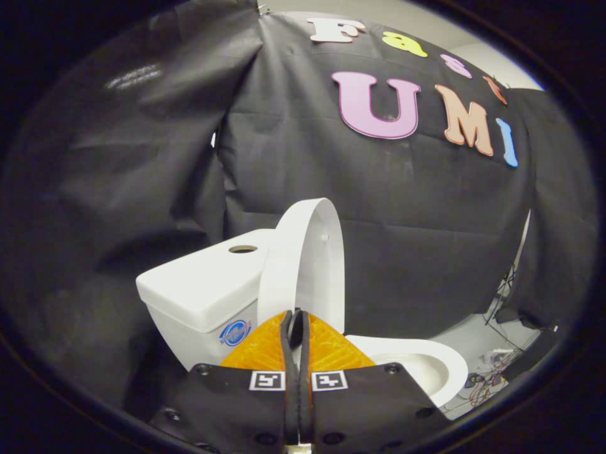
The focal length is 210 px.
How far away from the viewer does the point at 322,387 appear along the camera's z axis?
0.053 metres

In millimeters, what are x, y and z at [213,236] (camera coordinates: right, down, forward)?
(-215, 24, 466)

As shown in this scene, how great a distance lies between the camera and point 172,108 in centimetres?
28.2

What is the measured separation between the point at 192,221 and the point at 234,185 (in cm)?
21.5

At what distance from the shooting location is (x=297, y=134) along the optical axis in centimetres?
57.8

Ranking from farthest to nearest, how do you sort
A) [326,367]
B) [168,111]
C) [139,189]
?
[168,111] → [139,189] → [326,367]

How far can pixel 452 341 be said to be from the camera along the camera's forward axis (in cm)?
68.4

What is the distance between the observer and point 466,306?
68.6 centimetres

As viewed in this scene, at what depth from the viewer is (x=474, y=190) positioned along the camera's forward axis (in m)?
0.572

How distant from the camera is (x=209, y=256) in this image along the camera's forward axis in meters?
0.255

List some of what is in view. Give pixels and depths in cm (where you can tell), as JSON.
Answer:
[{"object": "lid", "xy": [306, 265]}, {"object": "bowl", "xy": [429, 369], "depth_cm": 30.8}, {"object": "tank", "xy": [201, 284], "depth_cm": 17.6}]

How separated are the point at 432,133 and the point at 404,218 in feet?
1.185

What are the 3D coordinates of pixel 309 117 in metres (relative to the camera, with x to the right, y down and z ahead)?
(0.021, -0.396, 0.566)

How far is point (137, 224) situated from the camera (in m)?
0.240

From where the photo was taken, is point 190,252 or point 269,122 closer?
point 190,252

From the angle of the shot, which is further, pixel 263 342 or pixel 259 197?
pixel 259 197

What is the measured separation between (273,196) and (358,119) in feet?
1.289

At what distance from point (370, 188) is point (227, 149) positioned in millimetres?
452
